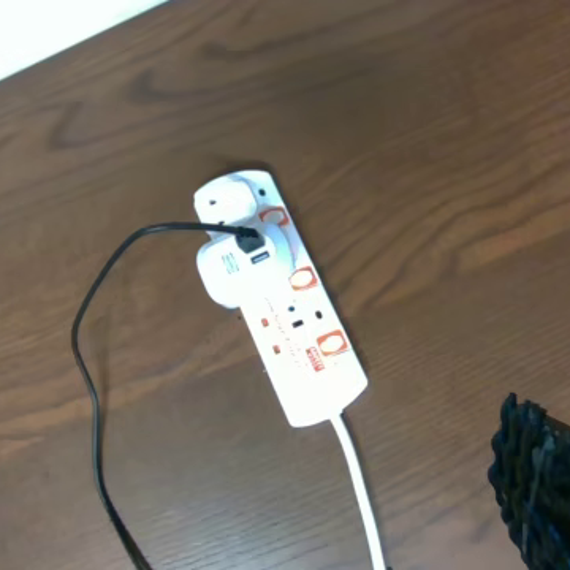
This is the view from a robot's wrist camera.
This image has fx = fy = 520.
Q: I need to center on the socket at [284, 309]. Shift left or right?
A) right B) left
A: A
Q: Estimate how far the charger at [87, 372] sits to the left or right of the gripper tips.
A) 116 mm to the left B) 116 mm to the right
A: A
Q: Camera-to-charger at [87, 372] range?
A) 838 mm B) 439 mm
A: B
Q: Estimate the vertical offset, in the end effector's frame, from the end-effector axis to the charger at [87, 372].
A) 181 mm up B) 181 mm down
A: B
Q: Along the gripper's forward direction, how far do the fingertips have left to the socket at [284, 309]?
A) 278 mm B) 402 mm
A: A
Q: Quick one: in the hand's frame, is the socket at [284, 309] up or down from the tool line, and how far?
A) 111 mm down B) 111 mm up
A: A
